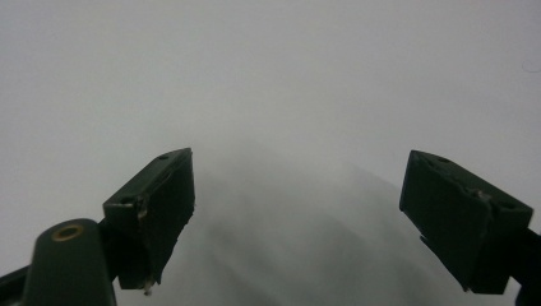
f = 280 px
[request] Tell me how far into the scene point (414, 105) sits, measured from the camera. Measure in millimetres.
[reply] 181 mm
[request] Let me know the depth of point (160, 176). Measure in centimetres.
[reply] 7 cm
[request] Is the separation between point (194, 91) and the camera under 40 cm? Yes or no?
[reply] Yes
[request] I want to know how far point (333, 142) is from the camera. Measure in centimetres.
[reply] 16 cm
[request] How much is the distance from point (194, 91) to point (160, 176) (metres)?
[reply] 0.11 m
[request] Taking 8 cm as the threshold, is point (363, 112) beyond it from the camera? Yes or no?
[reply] Yes
